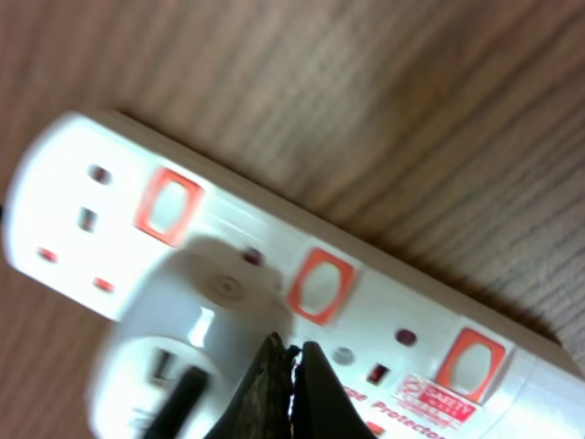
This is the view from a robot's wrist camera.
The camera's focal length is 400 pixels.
(1) How far is the surface at [372, 129] from the surface at [174, 248]? (in metres)
Solution: ~0.07 meters
(2) Check whether the surface at [90, 371] lies at a greater depth than the surface at [449, 233].
Solution: Yes
(3) What is the distance between the surface at [449, 233] and the surface at [12, 350], measured point to point? (in metres)
Solution: ~0.22 meters
(4) How far from the camera would you say the surface at [174, 248] is? (in metres)
Solution: ~0.13 meters
(5) How distant is the surface at [90, 371] from the surface at [354, 84]? (in metres)
Solution: ~0.18 meters
(6) From this vantage point, how far off is the surface at [372, 129]? (in metres)
Solution: ~0.13 meters
(7) Depth comparison between the surface at [12, 350] and the surface at [354, 84]: which is farther?
Solution: The surface at [12, 350]
(8) the depth at the surface at [386, 43]? (in metres)
Solution: ~0.12 meters
